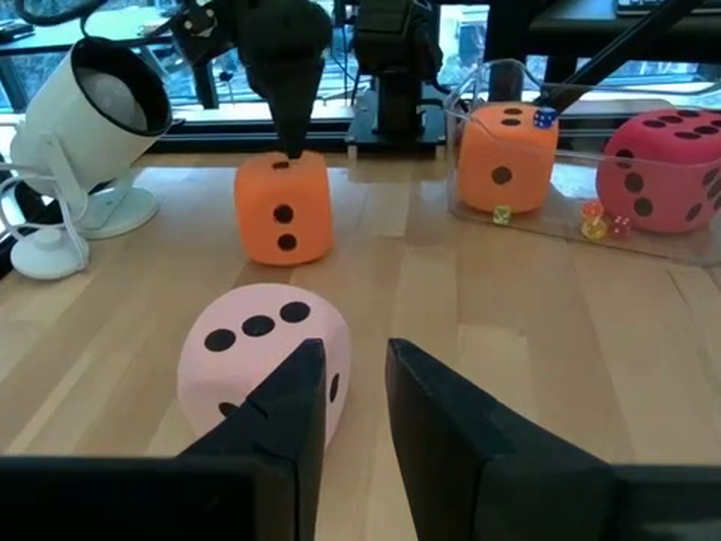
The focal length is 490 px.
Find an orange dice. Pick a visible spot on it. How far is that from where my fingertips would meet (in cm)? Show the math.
Where the fingertips would meet: pixel (350, 360), depth ≈ 11.0 cm
Orange dice: pixel (281, 187), depth ≈ 41.4 cm
Ahead = object depth - fingertip depth = 41.4 - 11.0 = 30.4 cm
Right of the fingertips ≈ -3.0 cm
Down from the fingertips ≈ -9.4 cm
Total distance = √(ahead² + right² + down²) = √(30.4² + (-3.0)² + (-9.4)²) = 32.0 cm
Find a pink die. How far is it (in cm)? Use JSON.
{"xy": [256, 323], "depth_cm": 26.7}
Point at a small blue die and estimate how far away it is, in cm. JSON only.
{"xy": [546, 114], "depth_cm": 42.9}
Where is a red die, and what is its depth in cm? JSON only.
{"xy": [669, 190], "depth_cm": 38.3}
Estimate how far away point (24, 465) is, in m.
0.036
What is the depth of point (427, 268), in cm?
43.1
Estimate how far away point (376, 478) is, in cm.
27.5
